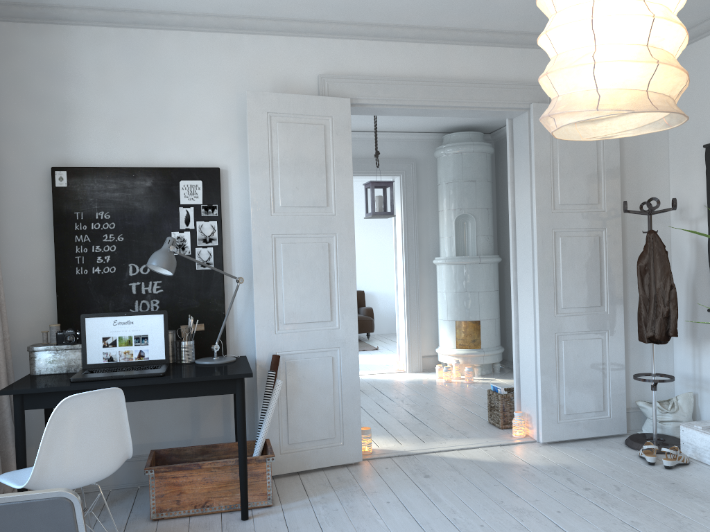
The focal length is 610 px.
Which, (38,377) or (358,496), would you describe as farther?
(358,496)

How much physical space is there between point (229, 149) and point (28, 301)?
1.48 m

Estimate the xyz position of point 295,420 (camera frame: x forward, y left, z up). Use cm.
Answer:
(378, 37, -88)

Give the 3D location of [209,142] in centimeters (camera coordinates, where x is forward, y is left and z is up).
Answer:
(379, 90, 83)

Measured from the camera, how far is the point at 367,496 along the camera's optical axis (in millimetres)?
3408

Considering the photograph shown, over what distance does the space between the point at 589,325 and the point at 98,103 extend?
3502 mm

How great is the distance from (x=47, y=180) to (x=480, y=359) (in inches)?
187

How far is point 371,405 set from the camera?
5.61 metres

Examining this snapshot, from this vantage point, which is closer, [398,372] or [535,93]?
[535,93]

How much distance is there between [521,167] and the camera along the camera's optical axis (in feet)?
14.4

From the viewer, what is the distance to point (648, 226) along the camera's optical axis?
162 inches

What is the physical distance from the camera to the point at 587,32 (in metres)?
1.37

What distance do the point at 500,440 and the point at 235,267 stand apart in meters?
2.20

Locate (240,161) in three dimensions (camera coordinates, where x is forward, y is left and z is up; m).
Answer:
(3.83, 0.71, 0.72)

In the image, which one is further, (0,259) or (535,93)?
(535,93)

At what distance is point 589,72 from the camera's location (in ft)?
4.48

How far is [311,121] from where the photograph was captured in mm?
3821

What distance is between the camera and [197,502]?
10.5 feet

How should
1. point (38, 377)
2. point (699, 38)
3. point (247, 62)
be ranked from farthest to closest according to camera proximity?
point (699, 38) → point (247, 62) → point (38, 377)

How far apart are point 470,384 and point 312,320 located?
308 centimetres

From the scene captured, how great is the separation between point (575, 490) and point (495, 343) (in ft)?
11.6

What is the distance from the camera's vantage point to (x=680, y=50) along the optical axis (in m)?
1.41

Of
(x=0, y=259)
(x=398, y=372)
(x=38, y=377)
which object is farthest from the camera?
(x=398, y=372)
